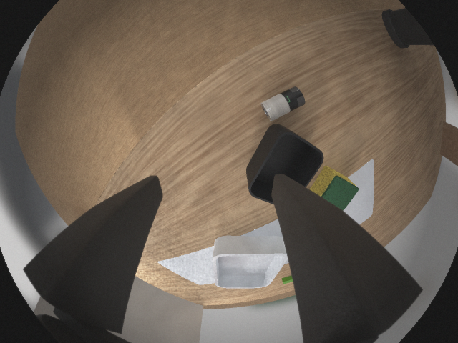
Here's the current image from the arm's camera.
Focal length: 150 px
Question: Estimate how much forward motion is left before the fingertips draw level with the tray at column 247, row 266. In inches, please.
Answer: 4.4 in

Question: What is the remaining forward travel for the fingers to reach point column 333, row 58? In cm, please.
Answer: 10.9 cm

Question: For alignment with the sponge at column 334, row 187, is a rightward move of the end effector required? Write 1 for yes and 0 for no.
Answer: 1

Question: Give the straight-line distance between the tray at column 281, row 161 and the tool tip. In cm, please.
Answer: 14.2 cm

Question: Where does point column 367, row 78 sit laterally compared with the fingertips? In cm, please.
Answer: right by 23.7 cm

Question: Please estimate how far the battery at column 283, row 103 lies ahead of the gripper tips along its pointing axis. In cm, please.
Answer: 8.6 cm

